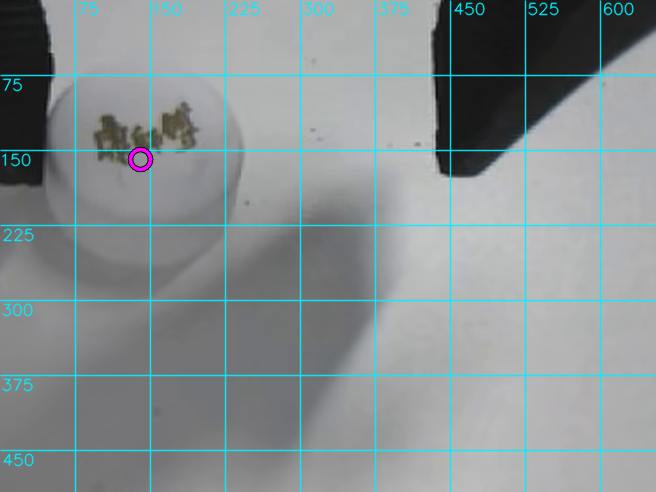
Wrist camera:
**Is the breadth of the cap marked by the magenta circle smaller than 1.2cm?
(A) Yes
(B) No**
(B) No

